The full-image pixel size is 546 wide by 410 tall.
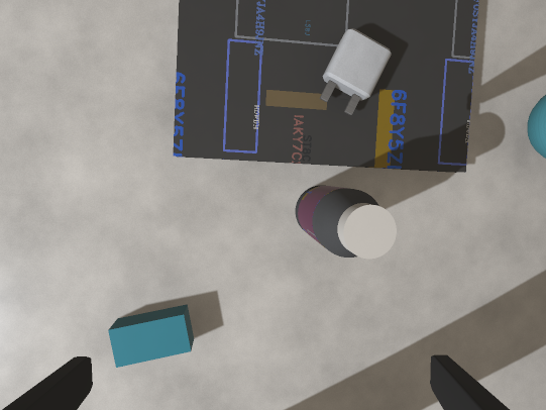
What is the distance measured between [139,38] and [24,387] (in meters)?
0.296

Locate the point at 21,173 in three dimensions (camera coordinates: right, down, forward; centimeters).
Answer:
(-19.7, -2.5, 32.2)

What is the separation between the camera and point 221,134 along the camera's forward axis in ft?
1.048

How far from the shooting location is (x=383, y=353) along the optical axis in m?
0.363

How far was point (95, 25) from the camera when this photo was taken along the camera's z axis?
0.318 m

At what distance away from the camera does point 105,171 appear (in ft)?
1.075

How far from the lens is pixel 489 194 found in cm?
36.1

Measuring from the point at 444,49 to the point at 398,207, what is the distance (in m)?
0.136

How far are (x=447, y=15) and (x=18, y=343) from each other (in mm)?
439

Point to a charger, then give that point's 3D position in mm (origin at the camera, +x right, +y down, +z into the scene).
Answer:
(355,68), at (63, -104, 304)

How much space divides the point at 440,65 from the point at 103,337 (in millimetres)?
358

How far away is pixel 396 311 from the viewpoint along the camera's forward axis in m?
0.361

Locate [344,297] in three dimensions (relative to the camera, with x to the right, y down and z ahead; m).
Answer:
(0.063, 0.080, 0.355)

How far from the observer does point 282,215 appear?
34.4cm

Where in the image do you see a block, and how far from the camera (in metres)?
[151,335], 0.316 metres

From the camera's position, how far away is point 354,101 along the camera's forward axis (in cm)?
31.5

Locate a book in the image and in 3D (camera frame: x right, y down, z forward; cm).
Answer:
(288, 41), at (1.2, -12.9, 31.9)

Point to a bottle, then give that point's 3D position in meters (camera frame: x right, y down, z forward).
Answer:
(346, 221), at (0.040, 0.009, 0.220)
